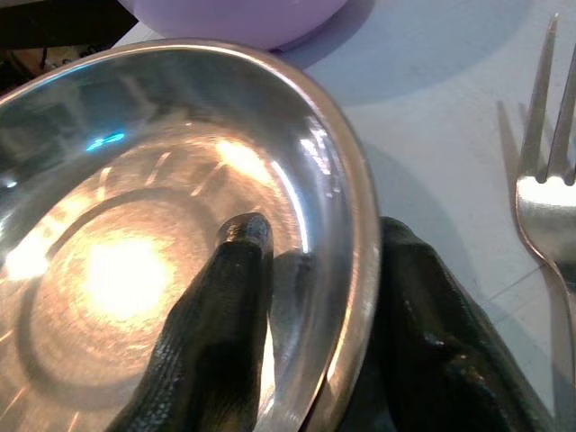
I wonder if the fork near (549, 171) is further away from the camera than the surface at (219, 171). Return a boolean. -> False
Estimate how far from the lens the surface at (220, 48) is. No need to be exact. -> 13 cm.
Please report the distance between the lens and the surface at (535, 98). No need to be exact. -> 12 cm.
